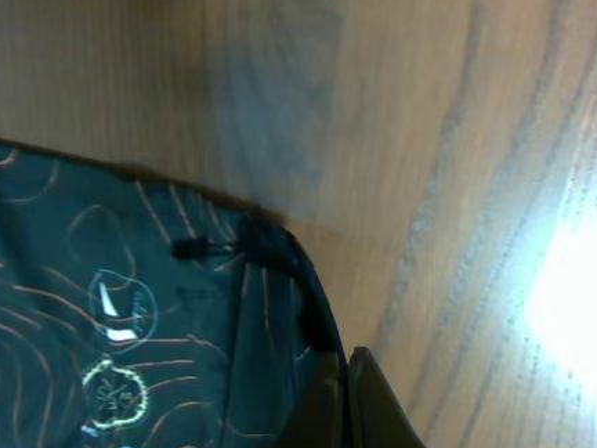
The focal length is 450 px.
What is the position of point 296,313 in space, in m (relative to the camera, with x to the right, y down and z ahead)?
(0.000, 0.042, 0.211)

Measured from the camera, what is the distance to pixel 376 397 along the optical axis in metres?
0.070

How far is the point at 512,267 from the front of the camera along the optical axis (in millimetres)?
179

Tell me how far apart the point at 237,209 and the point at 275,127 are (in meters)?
0.042

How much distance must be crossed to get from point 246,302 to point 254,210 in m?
0.045

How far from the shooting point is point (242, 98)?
0.197 m

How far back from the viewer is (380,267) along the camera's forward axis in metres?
0.196

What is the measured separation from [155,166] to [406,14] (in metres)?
0.130

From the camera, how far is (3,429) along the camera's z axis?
0.285 metres

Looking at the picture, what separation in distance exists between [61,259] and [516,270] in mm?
221

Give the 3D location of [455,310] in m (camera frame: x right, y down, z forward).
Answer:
(0.069, 0.038, 0.190)

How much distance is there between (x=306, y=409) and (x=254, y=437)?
18.5 centimetres

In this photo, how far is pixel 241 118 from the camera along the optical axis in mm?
199

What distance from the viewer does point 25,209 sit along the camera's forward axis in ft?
0.791

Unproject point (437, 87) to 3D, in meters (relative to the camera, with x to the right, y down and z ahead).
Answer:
(0.055, -0.054, 0.172)

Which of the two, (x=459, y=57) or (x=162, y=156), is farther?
(x=162, y=156)

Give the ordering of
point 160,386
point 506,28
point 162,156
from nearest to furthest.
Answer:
point 506,28, point 162,156, point 160,386

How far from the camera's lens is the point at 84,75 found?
21.6 centimetres

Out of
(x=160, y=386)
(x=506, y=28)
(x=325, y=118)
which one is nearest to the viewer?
(x=506, y=28)

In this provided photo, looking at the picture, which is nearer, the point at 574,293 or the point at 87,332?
the point at 574,293

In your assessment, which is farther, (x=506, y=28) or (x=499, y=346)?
(x=499, y=346)

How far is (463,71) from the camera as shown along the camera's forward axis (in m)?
0.167

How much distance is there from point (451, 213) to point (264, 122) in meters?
0.089
